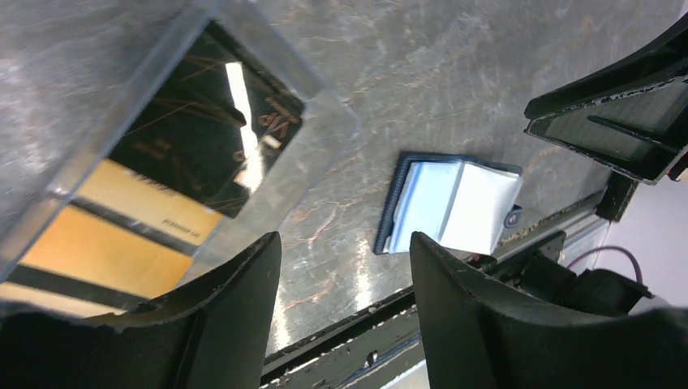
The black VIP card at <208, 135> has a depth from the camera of 7.9in.
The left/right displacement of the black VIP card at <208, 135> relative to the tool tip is 3.1in left.
